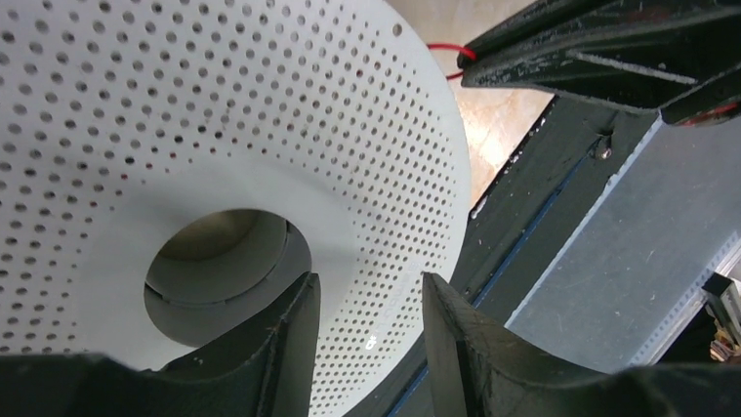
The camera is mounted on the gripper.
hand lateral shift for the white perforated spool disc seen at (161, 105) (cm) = left by 5.3
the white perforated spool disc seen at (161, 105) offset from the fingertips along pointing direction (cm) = 0.9
